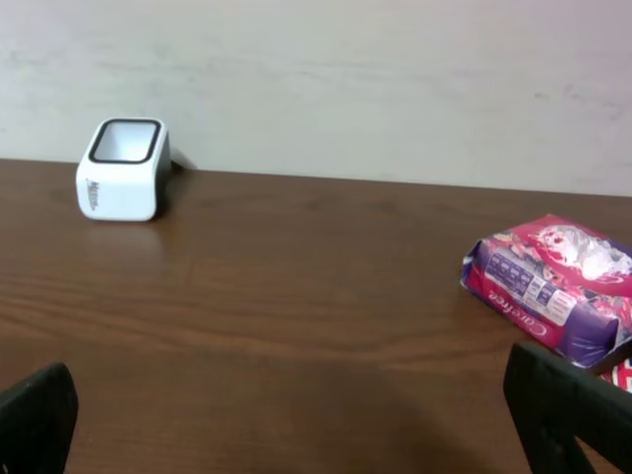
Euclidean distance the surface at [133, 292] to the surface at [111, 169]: 153 mm
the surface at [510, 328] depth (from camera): 370 mm
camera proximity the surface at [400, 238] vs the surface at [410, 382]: the surface at [410, 382]
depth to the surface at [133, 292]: 366 mm
